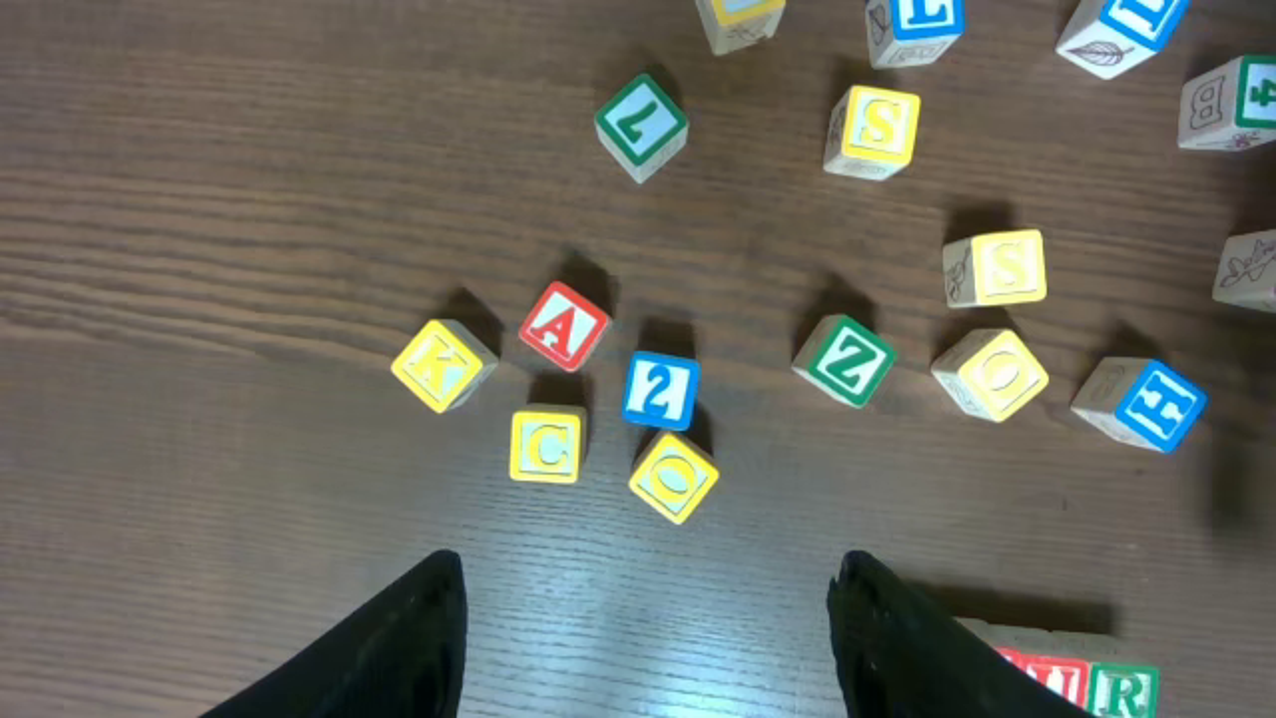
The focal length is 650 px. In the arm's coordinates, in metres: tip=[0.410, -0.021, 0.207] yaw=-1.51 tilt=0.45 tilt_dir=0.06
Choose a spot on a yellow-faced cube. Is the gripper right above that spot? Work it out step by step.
Yellow-faced cube: pixel (674, 475)
Spot straight below the gripper: (640, 427)
Gap right in the image: about 0.015 m
Gap up in the image: about -0.018 m
Image right, in the arm's axes = (cos(yaw), sin(yaw)) = (cos(-1.51), sin(-1.51)) = (0.061, -0.998)
Image up, in the arm's axes = (-sin(yaw), cos(yaw)) = (0.998, 0.061)
Move = gap right * image right + gap up * image up = 0.015 * (0.061, -0.998) + (-0.018) * (0.998, 0.061) = (-0.017, -0.016) m
Target = tip + move = (0.410, -0.021) + (-0.017, -0.016) = (0.393, -0.037) m
Length of the move = sqrt((-0.017)^2 + (-0.016)^2) = 0.023 m
Lined up (within 0.02 m)? 0.023 >= 0.02, so no
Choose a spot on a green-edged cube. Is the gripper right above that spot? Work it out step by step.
Green-edged cube: pixel (1123, 687)
Spot straight below the gripper: (640, 427)
Gap right in the image: about 0.212 m
Gap up in the image: about -0.109 m
Image right, in the arm's axes = (cos(yaw), sin(yaw)) = (cos(-1.51), sin(-1.51)) = (0.061, -0.998)
Image up, in the arm's axes = (-sin(yaw), cos(yaw)) = (0.998, 0.061)
Move = gap right * image right + gap up * image up = 0.212 * (0.061, -0.998) + (-0.109) * (0.998, 0.061) = (-0.096, -0.218) m
Target = tip + move = (0.410, -0.021) + (-0.096, -0.218) = (0.314, -0.239) m
Length of the move = sqrt((-0.096)^2 + (-0.218)^2) = 0.238 m
Lined up (within 0.02 m)? 0.238 >= 0.02, so no
